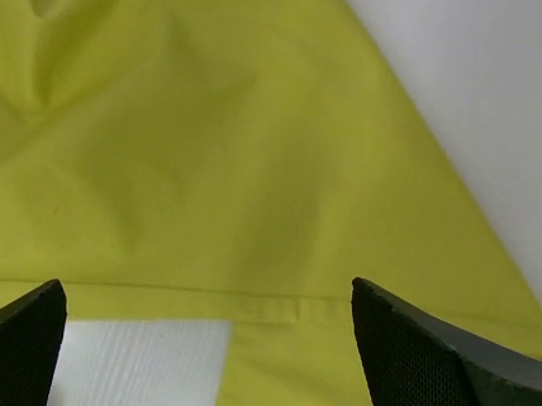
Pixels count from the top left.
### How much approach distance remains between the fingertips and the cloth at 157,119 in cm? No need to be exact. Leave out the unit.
15

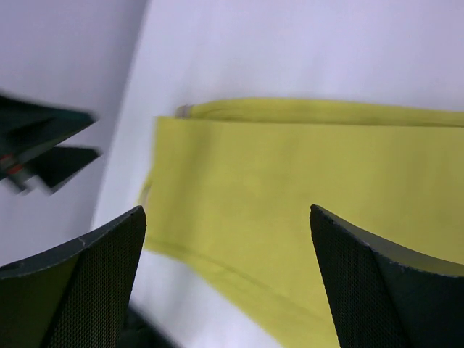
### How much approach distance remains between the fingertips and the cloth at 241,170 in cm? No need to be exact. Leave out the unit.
17

